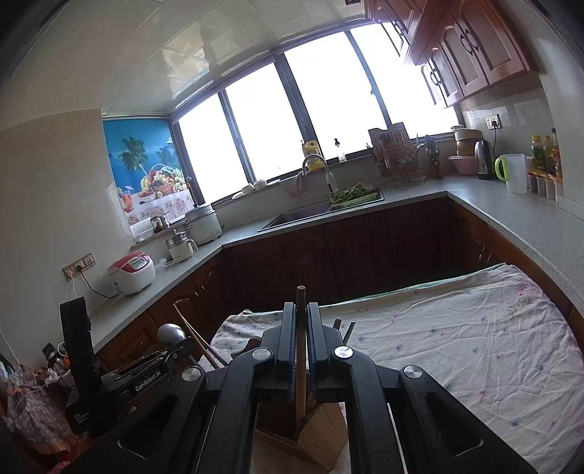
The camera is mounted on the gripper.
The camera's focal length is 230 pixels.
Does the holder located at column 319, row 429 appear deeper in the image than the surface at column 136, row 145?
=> nope
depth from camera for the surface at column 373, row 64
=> approximately 1.395 m
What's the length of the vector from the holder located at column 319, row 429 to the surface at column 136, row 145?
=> approximately 2.345 m
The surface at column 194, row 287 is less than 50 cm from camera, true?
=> nope
